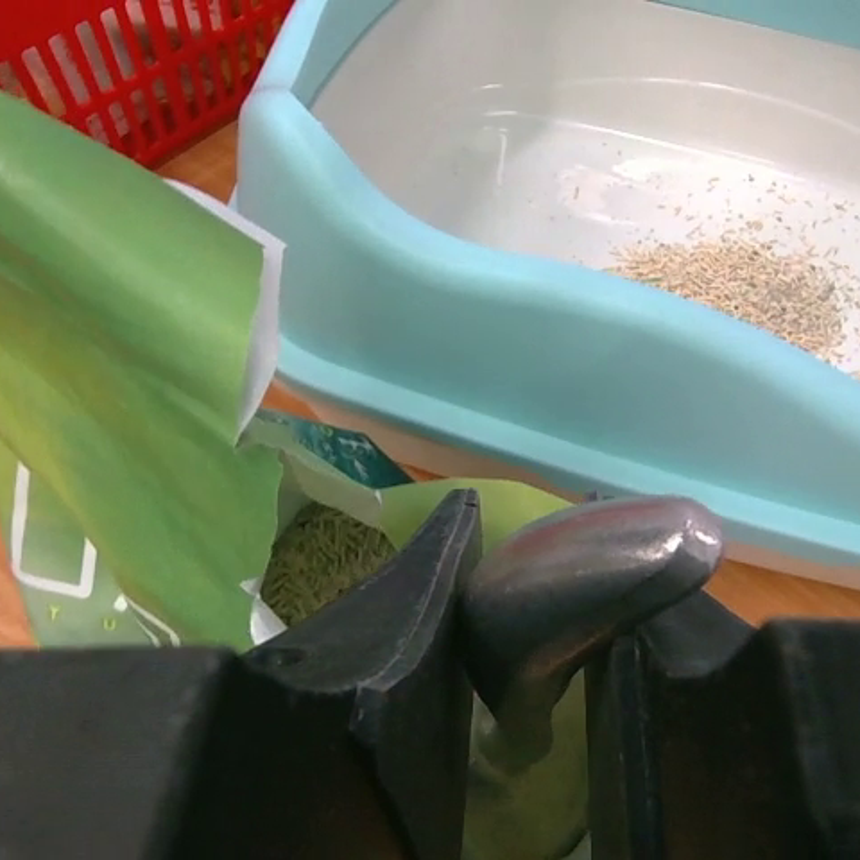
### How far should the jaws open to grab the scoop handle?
0.6 inches

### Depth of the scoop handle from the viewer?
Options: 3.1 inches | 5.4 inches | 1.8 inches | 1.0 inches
3.1 inches

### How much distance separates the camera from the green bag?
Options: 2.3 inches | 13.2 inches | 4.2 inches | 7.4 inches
4.2 inches

